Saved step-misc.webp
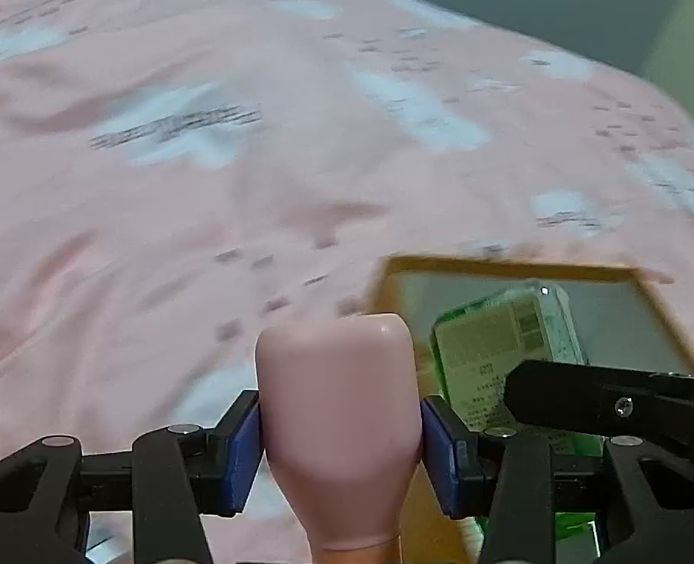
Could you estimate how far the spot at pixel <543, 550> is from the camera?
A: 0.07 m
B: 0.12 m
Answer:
A
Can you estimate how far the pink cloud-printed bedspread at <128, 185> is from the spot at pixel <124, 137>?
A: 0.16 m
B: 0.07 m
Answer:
B
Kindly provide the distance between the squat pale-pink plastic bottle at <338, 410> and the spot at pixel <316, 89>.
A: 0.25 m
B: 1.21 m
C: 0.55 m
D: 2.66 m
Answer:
C
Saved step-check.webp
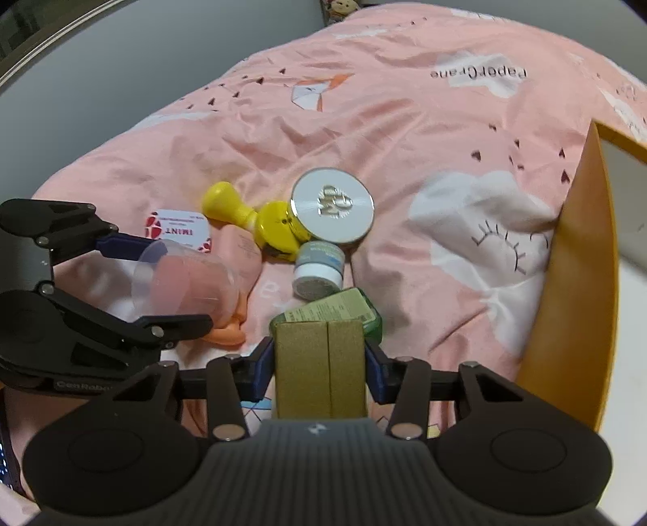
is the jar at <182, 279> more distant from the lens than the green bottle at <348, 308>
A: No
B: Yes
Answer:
A
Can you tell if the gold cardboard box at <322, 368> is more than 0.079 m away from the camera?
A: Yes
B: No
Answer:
A
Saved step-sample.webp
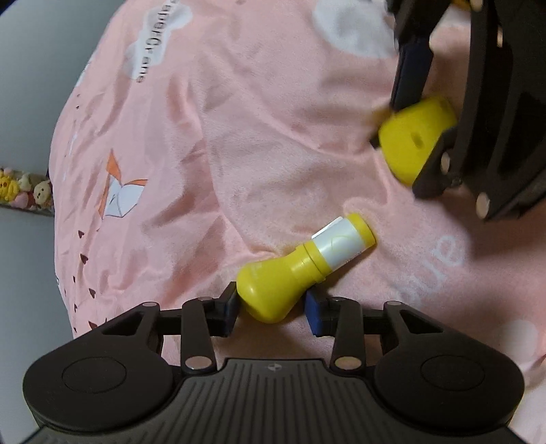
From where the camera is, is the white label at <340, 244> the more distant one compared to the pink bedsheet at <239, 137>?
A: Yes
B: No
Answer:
B
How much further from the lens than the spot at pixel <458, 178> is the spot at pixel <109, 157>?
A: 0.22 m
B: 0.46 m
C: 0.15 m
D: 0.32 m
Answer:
A
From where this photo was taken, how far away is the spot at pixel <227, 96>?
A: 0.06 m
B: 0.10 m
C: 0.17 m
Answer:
C
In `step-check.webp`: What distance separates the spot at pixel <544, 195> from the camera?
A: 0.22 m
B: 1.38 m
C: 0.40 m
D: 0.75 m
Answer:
A
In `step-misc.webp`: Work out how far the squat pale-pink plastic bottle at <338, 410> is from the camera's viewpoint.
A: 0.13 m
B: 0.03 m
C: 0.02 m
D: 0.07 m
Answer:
A
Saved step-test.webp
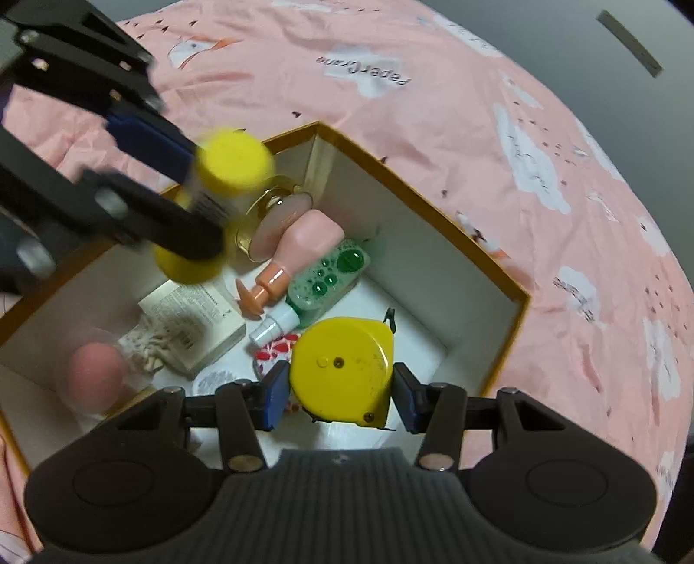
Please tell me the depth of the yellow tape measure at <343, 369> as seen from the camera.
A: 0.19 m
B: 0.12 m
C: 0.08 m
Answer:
B
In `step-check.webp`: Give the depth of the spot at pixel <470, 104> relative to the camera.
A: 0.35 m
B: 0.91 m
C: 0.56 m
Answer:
A
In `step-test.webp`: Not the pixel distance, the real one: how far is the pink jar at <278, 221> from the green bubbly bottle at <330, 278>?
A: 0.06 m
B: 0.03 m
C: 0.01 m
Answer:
A
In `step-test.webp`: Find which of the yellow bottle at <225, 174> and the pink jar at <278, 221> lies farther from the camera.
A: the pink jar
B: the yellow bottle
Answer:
A
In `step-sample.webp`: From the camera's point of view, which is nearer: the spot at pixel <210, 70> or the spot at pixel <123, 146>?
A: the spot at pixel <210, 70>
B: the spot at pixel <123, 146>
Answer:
A
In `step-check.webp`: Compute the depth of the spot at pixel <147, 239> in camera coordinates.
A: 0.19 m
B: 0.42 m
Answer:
A
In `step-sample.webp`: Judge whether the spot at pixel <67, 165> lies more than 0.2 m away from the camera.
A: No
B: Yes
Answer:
B
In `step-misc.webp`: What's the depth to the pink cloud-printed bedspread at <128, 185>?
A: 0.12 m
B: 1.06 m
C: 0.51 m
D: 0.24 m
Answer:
C
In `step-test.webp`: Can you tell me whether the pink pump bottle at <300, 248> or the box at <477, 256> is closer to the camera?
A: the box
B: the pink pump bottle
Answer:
A
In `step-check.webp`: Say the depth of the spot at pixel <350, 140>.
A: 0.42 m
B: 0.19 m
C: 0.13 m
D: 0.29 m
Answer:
D
